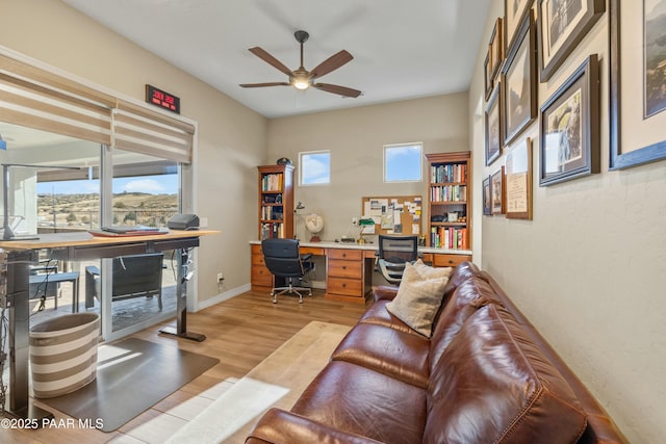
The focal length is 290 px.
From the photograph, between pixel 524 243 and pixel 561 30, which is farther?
pixel 524 243

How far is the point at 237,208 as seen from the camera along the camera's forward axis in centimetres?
450

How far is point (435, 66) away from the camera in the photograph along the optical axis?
3402 mm

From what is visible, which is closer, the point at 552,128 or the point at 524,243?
the point at 552,128

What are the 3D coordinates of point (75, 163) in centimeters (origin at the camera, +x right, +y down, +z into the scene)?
(-232, -53, 260)

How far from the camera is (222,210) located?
13.7 ft

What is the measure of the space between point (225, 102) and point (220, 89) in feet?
0.62

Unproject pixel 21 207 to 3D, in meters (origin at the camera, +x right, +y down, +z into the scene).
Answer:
(-2.47, -0.12, 2.28)

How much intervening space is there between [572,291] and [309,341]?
2275mm

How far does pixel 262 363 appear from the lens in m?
2.37

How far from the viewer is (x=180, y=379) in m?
2.18

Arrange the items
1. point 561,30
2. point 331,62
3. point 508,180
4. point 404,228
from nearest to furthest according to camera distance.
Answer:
point 561,30, point 508,180, point 331,62, point 404,228

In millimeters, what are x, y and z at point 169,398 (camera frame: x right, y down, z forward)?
(-1110, 1198, 1951)

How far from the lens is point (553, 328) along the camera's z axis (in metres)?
1.15

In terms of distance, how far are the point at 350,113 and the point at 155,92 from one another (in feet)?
8.95

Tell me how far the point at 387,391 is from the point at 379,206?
135 inches

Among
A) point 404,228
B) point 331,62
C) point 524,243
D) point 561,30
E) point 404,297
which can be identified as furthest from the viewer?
point 404,228

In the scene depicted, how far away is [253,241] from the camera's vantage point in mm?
4766

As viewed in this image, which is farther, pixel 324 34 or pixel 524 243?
pixel 324 34

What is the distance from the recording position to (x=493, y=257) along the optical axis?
2297mm

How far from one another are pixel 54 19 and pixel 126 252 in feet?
6.56

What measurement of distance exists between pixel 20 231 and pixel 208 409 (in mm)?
1696

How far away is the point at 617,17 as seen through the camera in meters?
0.74
